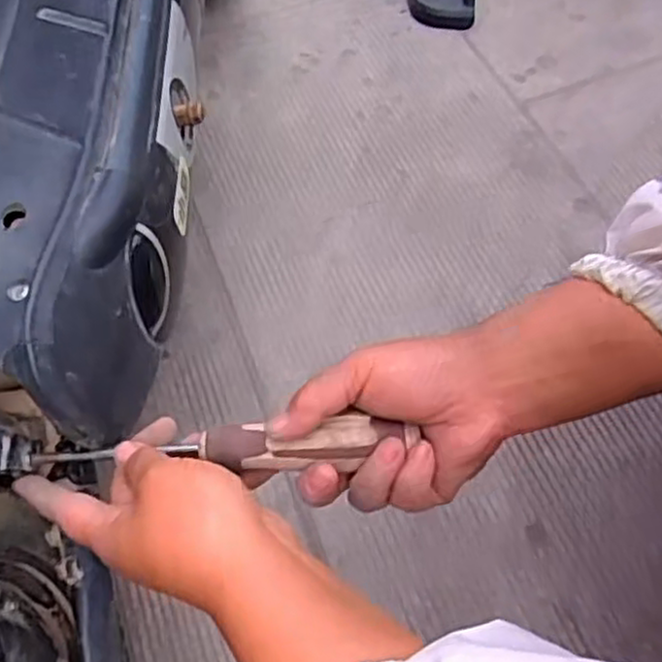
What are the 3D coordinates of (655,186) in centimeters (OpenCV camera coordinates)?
(16.8, -7.5, 37.6)

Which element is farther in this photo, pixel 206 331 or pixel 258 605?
pixel 206 331

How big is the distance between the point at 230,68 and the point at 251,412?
0.461 m

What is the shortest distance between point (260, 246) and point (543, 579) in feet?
1.345

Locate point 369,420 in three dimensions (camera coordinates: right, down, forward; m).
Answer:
(0.020, 0.046, 0.381)

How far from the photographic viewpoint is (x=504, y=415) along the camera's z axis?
0.368 meters

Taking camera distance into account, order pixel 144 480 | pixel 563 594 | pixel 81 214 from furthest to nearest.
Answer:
pixel 563 594, pixel 81 214, pixel 144 480

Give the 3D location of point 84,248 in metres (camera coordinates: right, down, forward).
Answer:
(-0.133, -0.045, 0.392)

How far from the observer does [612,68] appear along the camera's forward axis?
863 millimetres

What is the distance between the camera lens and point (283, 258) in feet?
2.467

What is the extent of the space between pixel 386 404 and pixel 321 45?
2.145 ft

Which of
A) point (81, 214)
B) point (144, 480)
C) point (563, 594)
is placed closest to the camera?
point (144, 480)

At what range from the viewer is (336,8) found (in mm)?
944

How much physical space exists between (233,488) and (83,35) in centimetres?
30.2

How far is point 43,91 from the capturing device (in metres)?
0.431

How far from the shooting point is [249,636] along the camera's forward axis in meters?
0.297

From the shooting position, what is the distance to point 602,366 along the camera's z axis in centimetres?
36.0

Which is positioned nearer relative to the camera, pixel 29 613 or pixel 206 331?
pixel 29 613

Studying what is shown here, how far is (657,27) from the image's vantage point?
2.949ft

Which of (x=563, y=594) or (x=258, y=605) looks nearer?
(x=258, y=605)

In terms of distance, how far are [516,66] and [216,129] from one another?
366 mm

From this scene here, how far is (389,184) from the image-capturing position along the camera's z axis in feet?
2.623

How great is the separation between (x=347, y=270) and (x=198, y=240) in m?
0.158
